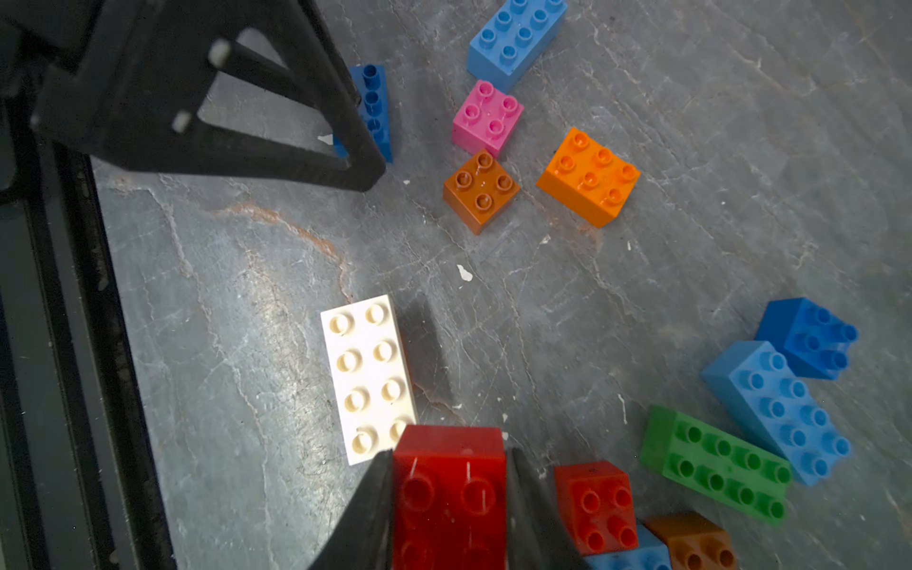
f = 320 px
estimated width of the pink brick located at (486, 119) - 32mm
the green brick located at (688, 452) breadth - 31mm
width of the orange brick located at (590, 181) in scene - 47mm
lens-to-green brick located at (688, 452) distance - 164mm
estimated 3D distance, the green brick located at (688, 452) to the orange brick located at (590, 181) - 144mm
